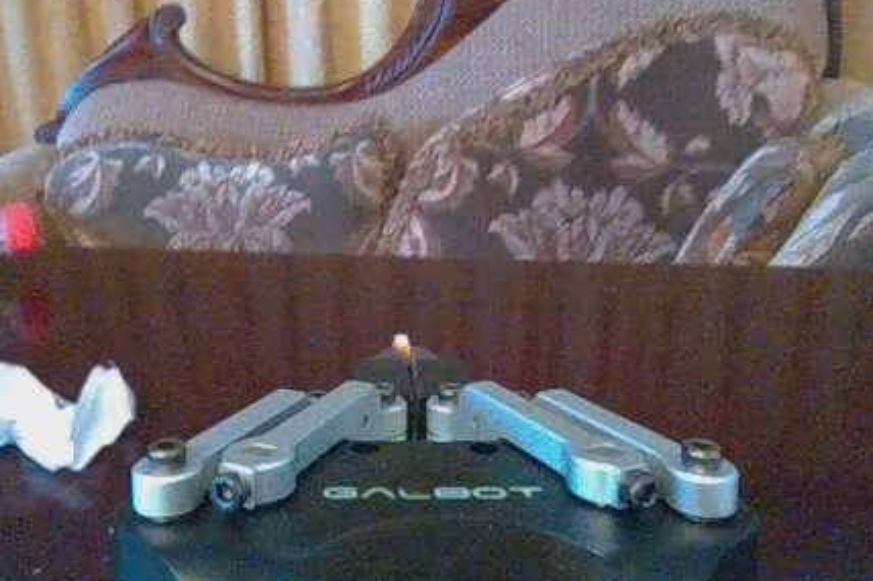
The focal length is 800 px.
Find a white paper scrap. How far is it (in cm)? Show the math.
Position in the image: (60, 433)
Opposite edges: (34, 461), (36, 377)
Apparent size = sqrt((36 - 34)^2 + (461 - 377)^2) = 84 px
Actual size: about 3.5 cm
Distance from the camera = focal length * actual size / apparent size = 800 * 3.5 / 84 = 33.3 cm
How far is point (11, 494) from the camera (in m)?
0.322
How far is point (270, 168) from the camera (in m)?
1.547
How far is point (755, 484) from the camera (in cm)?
31.0
